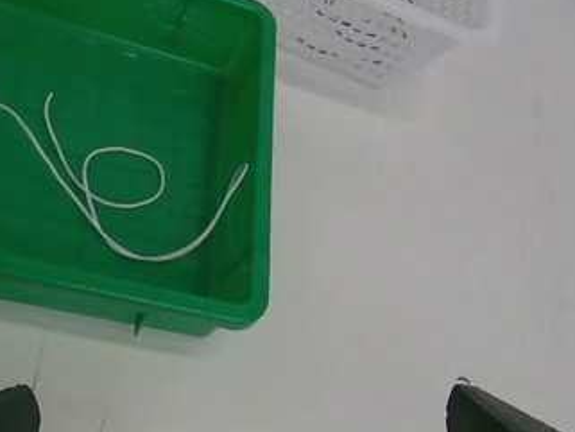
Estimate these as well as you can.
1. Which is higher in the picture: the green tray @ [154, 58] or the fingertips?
The green tray @ [154, 58]
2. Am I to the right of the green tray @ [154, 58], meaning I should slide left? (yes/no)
Yes
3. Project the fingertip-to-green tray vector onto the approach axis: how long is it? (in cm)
38.2
